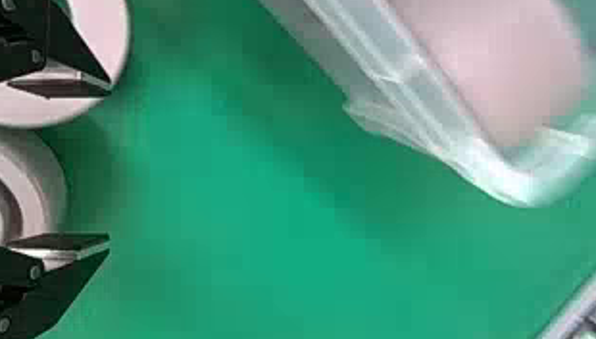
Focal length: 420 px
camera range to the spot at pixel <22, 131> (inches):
9
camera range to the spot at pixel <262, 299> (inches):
13
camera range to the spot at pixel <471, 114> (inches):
7
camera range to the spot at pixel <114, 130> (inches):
10
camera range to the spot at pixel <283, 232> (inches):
12
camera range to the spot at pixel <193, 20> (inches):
10
